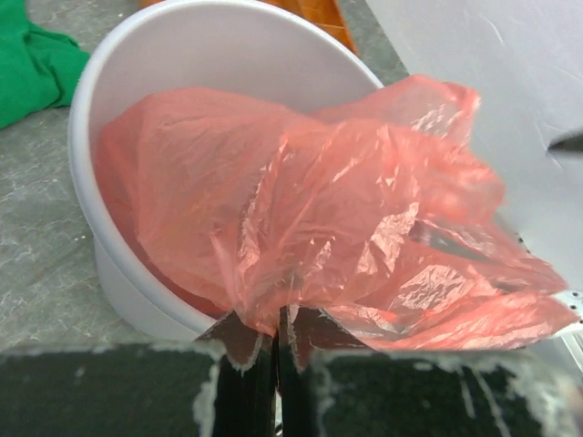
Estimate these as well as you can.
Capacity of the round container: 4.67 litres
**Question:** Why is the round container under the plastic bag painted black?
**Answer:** It isn't black; it's white.

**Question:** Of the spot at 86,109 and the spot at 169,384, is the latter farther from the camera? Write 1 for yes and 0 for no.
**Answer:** 0

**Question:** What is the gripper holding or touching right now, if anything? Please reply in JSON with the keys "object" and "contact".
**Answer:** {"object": "thin translucent red plastic bag", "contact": true}

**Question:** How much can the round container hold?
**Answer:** 4.67 litres

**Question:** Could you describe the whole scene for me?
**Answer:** A dark gripper at the bottom of the view is at a crumpled, translucent reddish plastic bag, which sits partly inside a round white bin and spills over its rim. The bin stands on a grey, scuffed floor, with something green at the left and something orange behind it. A pale, smooth surface fills the upper right.

